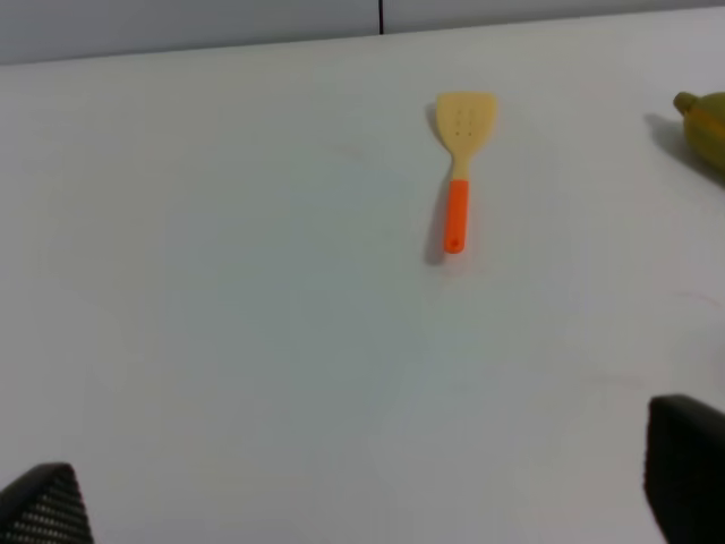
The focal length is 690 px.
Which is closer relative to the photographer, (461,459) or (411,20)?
(461,459)

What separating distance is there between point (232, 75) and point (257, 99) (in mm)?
42

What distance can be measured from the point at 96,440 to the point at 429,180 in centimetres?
26.1

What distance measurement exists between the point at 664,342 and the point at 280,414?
0.683 feet

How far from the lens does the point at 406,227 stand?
1.449 ft

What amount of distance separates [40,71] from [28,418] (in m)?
0.342

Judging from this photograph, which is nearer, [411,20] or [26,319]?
[26,319]

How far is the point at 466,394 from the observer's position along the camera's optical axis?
35.8cm

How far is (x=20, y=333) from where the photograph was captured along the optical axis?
15.88 inches

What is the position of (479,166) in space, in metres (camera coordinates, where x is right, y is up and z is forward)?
(0.082, 0.071, 0.477)

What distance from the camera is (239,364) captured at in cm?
38.0

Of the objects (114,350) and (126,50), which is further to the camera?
(126,50)

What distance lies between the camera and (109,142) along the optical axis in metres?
0.518

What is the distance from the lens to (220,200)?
1.539ft

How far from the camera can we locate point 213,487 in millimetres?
333

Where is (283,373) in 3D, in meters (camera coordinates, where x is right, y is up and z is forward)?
(-0.042, -0.057, 0.373)

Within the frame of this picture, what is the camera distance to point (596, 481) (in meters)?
0.322

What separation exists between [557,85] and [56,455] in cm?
42.8

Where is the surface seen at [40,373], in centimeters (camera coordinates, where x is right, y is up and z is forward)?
(-17.7, -5.8, 38.4)

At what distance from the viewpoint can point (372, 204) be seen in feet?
1.502

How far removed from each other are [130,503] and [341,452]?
10.2cm
